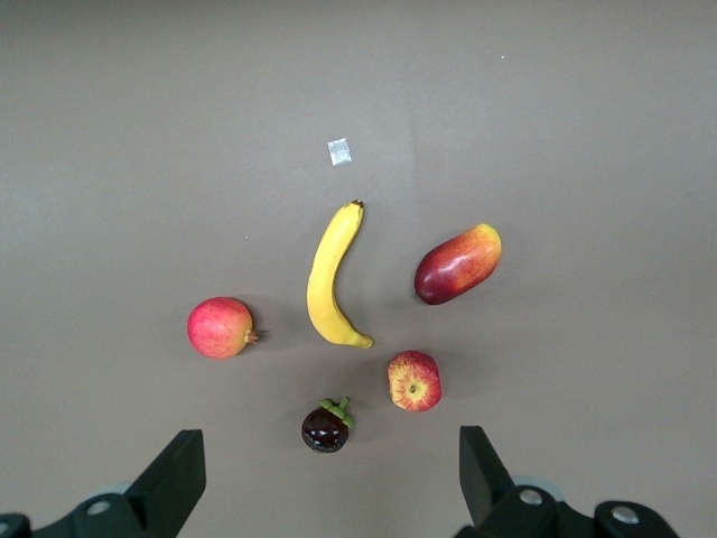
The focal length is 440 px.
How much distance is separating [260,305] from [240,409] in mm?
152

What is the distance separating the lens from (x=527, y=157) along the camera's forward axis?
1.756 feet

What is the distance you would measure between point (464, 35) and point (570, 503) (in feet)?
2.082

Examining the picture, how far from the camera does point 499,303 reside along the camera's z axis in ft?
1.848

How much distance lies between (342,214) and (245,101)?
188 millimetres

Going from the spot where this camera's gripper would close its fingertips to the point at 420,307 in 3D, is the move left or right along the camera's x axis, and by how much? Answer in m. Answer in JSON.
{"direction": "right", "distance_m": 0.087}

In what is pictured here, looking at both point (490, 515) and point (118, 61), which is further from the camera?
point (118, 61)

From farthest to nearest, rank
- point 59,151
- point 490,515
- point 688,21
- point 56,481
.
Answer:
point 56,481
point 59,151
point 688,21
point 490,515

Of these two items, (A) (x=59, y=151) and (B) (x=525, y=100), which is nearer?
(B) (x=525, y=100)

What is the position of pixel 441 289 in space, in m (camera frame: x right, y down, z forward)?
(0.094, 0.019, 0.509)

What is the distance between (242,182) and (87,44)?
10.05 inches

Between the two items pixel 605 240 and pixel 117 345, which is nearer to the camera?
pixel 605 240

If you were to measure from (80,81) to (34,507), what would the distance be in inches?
23.98

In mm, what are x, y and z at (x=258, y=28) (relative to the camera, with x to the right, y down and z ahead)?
(-127, -300, 527)

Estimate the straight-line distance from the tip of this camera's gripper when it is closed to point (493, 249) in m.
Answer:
0.388

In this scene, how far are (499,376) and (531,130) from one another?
317mm

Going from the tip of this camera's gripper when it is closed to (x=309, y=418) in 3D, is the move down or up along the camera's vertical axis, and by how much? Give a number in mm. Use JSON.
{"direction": "down", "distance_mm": 124}

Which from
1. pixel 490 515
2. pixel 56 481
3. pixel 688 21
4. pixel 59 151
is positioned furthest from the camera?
pixel 56 481

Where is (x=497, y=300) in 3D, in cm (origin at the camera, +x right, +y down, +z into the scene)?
(17.6, 3.5, 56.3)

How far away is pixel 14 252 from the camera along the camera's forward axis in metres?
0.581

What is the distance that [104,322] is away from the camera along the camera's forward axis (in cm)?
59.1

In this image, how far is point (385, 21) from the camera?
1.705ft

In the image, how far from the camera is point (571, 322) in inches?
22.13

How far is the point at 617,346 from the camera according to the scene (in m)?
0.564

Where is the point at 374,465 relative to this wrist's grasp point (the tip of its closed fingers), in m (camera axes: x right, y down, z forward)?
(0.028, 0.206, 0.441)

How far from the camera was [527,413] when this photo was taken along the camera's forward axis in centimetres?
58.3

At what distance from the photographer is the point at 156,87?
543 millimetres
